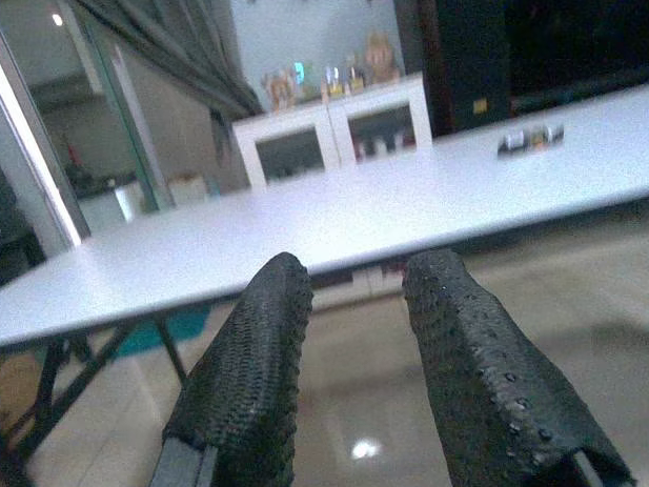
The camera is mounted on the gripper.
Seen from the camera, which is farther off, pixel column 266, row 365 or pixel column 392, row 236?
pixel column 392, row 236

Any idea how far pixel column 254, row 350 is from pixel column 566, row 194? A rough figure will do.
22 inches

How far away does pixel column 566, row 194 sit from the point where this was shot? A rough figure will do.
21 inches

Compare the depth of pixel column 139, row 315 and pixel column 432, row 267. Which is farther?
pixel column 139, row 315

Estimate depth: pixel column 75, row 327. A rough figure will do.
22 inches

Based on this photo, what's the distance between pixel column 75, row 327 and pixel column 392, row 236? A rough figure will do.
17 inches

